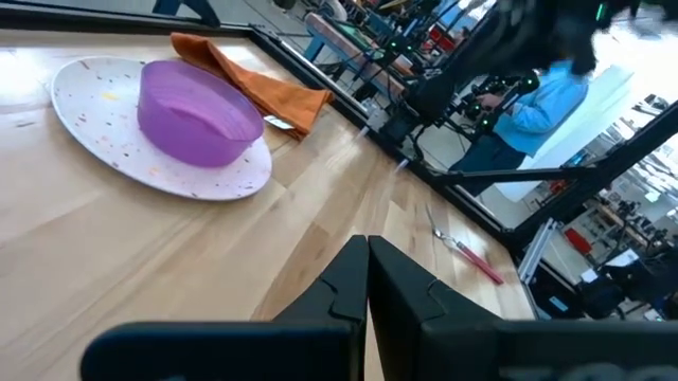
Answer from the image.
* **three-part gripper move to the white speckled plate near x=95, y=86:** Left 0.232 m / up 0.042 m / forward 0.223 m.
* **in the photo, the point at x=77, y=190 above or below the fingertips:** Above.
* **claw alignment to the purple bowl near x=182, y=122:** Left 0.142 m / up 0.015 m.
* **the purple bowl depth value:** 0.282 m.
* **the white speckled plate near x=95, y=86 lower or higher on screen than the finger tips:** Higher.
